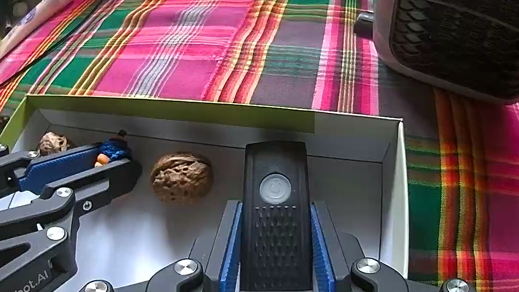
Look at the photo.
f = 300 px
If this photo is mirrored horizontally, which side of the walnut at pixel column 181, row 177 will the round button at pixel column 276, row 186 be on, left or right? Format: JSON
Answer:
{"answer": "left"}
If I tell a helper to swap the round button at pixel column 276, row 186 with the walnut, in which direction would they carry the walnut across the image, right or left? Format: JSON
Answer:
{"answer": "right"}
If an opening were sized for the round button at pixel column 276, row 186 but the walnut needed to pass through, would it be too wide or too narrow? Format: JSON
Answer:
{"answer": "too narrow"}
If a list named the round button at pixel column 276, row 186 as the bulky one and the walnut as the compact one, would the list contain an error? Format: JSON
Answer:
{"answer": "yes"}
